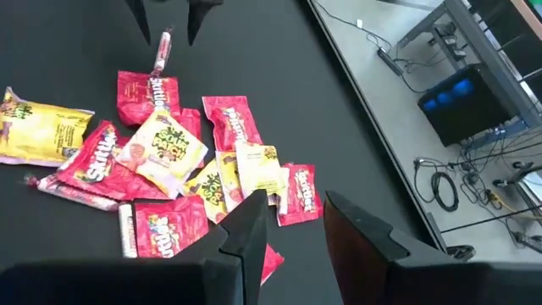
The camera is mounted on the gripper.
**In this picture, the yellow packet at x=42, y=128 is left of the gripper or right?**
Left

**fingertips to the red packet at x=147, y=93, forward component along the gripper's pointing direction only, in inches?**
10 in

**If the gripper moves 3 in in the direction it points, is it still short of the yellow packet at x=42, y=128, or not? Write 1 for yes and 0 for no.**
1

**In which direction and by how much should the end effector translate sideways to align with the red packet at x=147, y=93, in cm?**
17 cm to the left

